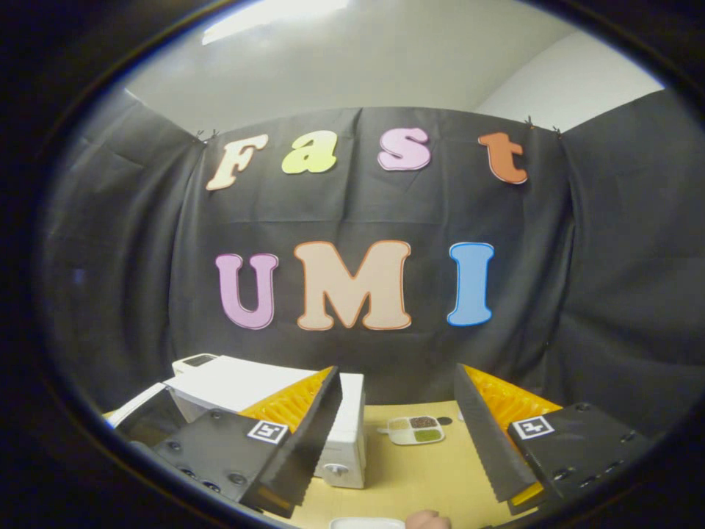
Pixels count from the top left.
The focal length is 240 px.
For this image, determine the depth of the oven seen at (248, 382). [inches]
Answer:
about 17.1 in
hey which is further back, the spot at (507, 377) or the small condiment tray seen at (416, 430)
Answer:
the spot at (507, 377)
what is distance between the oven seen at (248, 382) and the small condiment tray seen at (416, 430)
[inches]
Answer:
about 20.0 in
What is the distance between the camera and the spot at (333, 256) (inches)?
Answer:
about 29.6 in
